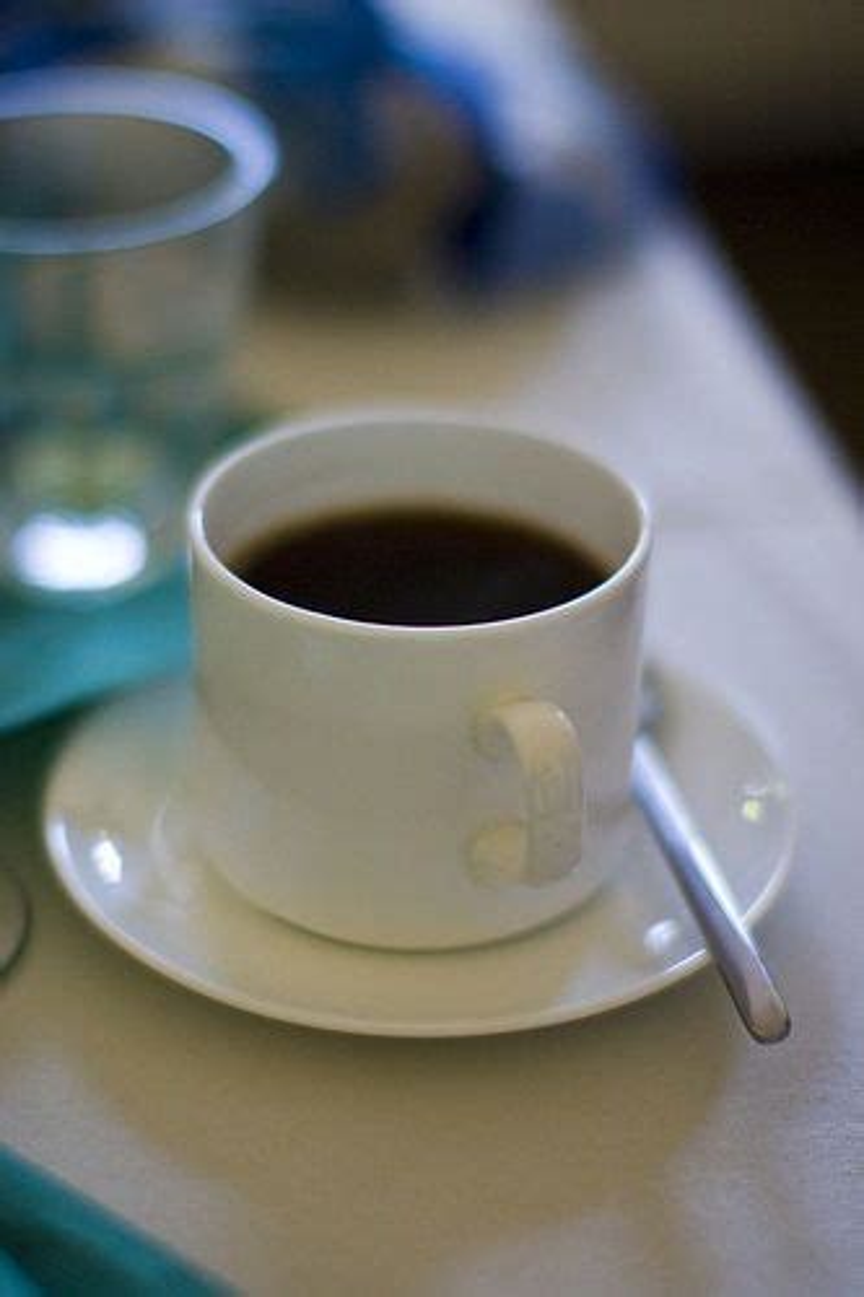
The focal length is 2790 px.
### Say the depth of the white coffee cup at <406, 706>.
Its depth is about 46.5 cm.

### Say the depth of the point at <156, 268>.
Its depth is about 60.7 cm.

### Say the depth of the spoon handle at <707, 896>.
Its depth is about 48.7 cm.

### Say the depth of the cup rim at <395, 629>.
Its depth is about 46.1 cm.

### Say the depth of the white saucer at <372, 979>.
Its depth is about 48.1 cm.

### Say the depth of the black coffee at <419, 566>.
Its depth is about 52.7 cm.

